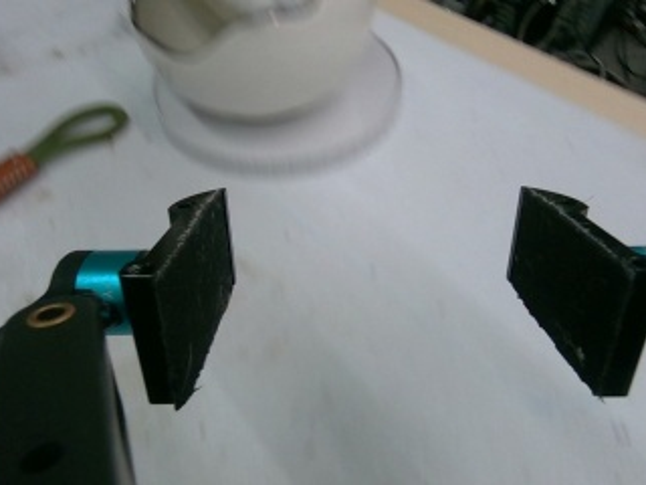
What is the true 3D distance from the surface at (487, 302) to the surface at (79, 265)?
(a) 9 centimetres (b) 18 centimetres
b
What distance is the surface at (291, 29) from the camera at?
(a) 20 centimetres (b) 11 centimetres
a
What's the as-the-crow-flies distance from the surface at (618, 261) to the surface at (291, 29)?
(a) 69 centimetres (b) 35 centimetres (c) 9 centimetres (d) 17 centimetres
d
Say whether the surface at (101, 306) is located less than 10 centimetres from the camera that shot this.
(a) No (b) Yes
b
Which is closest to the camera between the surface at (79, 265) and the surface at (487, 302)?
(a) the surface at (79, 265) (b) the surface at (487, 302)
a
I want to know how far the surface at (618, 261) is from the camera.
(a) 7 centimetres (b) 5 centimetres
a
Could you tell me how far apart the surface at (101, 306) and the surface at (118, 184) really are?
(a) 20 centimetres (b) 13 centimetres
a
